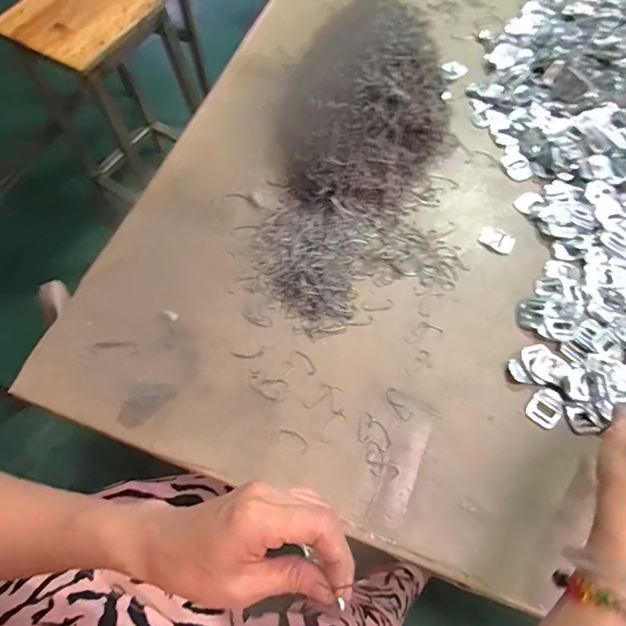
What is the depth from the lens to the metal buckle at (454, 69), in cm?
64.5
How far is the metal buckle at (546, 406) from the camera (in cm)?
44.1
